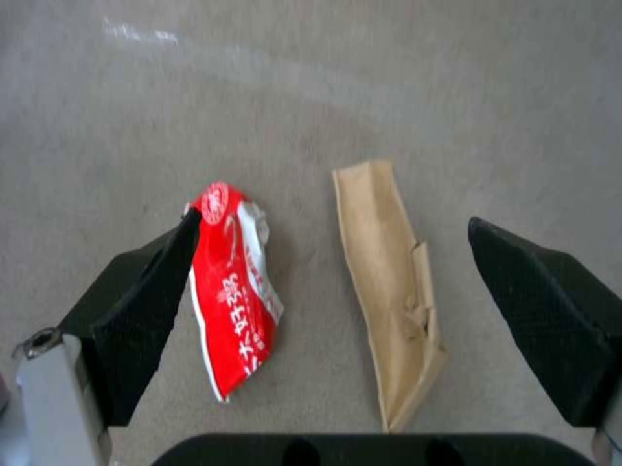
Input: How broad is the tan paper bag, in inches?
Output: 2.7
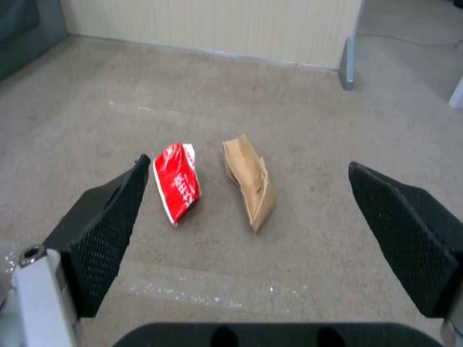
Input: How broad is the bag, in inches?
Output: 2.8
